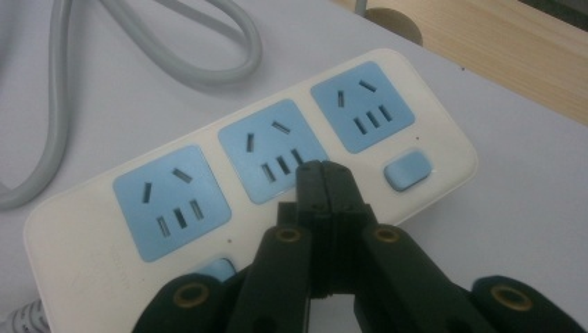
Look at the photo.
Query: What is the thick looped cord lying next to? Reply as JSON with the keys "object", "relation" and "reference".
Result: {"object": "cord", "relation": "next to", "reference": "power strip"}
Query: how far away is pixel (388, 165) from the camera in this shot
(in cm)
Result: 12 centimeters
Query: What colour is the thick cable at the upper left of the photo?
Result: The thick cable is grey.
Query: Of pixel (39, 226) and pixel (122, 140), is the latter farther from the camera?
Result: yes
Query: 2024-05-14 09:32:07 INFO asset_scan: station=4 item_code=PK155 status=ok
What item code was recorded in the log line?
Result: The recorded item code was PK155.
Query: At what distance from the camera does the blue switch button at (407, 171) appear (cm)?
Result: 12 centimeters
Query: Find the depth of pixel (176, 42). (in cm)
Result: 16 centimeters
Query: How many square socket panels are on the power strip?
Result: Three panels
